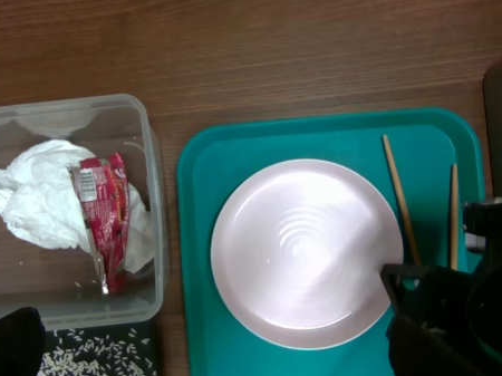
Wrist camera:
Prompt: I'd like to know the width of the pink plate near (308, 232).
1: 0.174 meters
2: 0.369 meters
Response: 1

